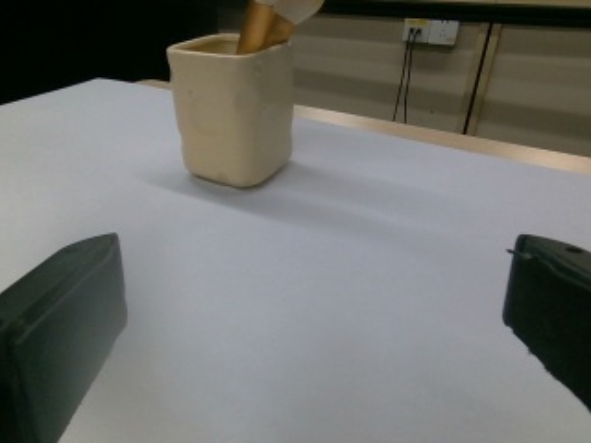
### Check whether the cream square cup near (x=231, y=87) measures more than 20 centimeters from side to side. Write 1 for yes and 0 for no.
0

### Estimate depth: the cream square cup near (x=231, y=87).
The cream square cup near (x=231, y=87) is at a depth of 28.7 centimeters.

